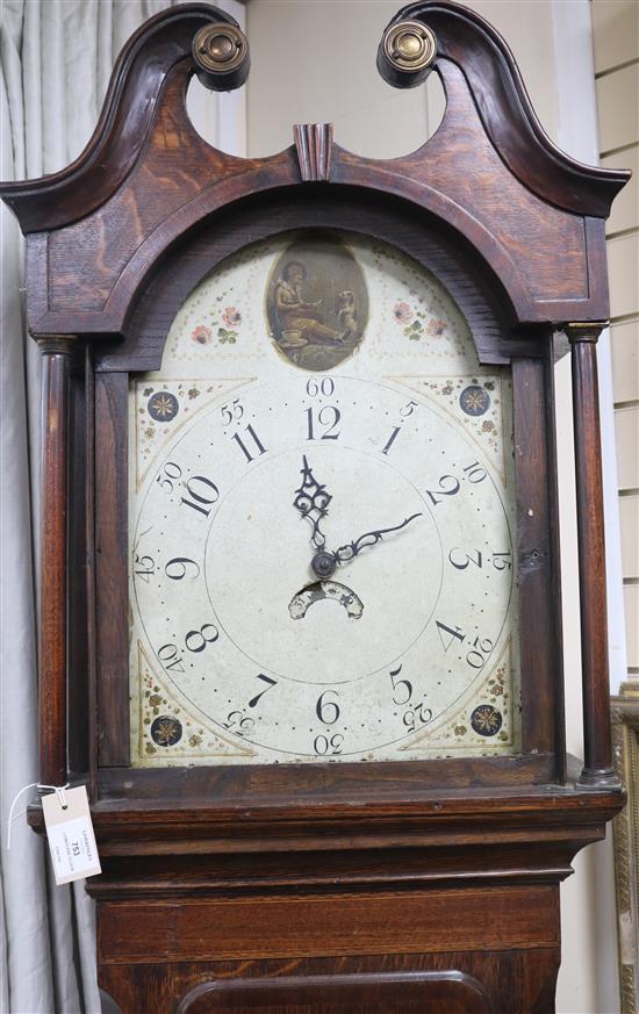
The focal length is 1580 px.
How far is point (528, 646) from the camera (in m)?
1.264
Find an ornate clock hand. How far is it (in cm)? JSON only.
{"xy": [313, 503], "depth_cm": 127.9}
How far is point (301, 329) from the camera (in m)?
1.297
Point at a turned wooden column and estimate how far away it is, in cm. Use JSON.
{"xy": [590, 560], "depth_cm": 125.7}
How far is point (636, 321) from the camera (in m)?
1.560
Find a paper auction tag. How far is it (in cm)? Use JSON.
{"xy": [70, 835], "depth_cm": 120.5}
